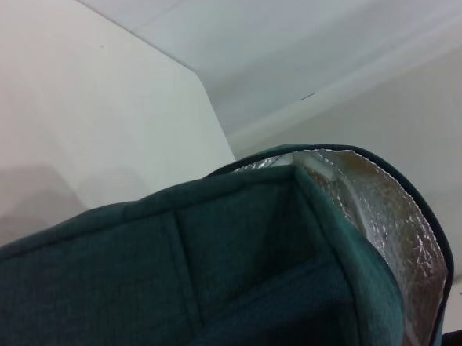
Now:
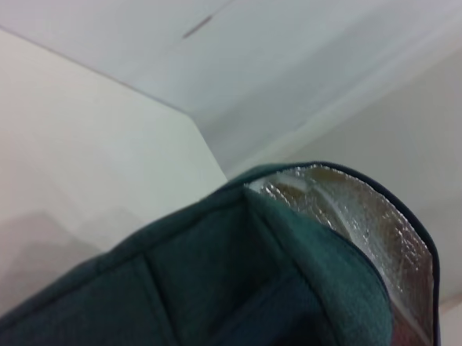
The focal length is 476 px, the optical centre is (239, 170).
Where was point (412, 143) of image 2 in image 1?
[417, 127]
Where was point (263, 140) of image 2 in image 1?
[269, 108]
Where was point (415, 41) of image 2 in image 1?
[436, 23]
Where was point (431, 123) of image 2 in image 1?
[439, 109]
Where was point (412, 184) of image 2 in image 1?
[412, 168]
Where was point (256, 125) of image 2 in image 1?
[263, 93]
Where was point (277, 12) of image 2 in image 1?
out of view
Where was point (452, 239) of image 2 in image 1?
[443, 227]
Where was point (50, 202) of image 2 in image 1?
[52, 154]
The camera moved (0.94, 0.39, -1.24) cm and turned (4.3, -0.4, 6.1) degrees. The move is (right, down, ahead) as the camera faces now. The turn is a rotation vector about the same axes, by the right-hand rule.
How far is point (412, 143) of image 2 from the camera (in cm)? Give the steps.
Same point in image 1: (417, 127)
Lens distortion: small
Corrected for the turn = (417, 127) rotated by (-4.3, 0.4, -6.1) degrees = (416, 144)
Shift in x = 416 - 412 = 4 px, too small to triangulate
Depth by eye ~ 141.6 cm
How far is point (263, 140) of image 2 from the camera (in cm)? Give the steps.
Same point in image 1: (269, 108)
Lens distortion: small
Corrected for the turn = (269, 108) rotated by (-4.3, 0.4, -6.1) degrees = (267, 141)
Shift in x = 267 - 263 = 4 px, too small to triangulate
Depth by eye ~ 118.5 cm
